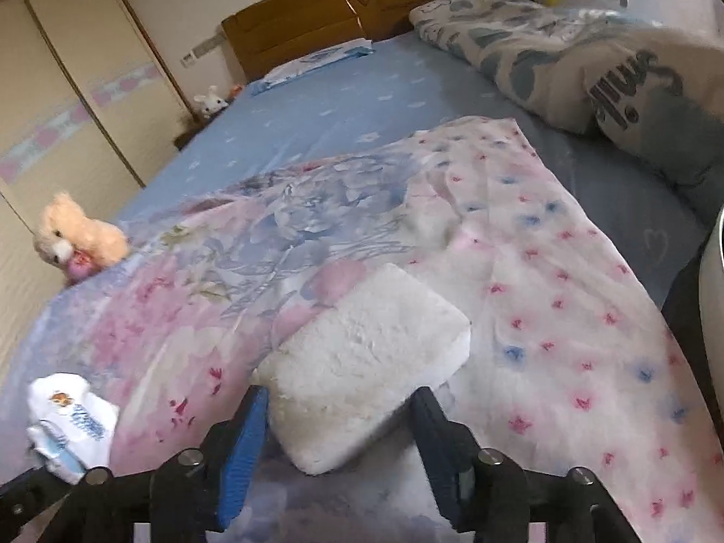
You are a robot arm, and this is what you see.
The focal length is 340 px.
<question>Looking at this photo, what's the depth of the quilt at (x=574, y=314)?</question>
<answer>4.7 inches</answer>
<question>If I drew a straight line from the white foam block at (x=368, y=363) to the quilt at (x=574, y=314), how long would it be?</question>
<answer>3.7 inches</answer>
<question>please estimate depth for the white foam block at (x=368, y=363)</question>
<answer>4.7 inches</answer>
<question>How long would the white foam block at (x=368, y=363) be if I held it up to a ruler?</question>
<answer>3.3 inches</answer>
